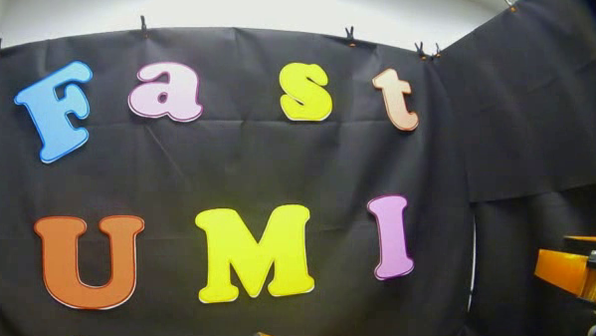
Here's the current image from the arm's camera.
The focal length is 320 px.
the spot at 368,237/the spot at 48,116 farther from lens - the spot at 368,237
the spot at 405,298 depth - 97.7 centimetres
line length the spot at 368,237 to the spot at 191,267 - 56.2 centimetres
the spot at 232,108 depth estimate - 95.2 centimetres
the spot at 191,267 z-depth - 77.8 centimetres
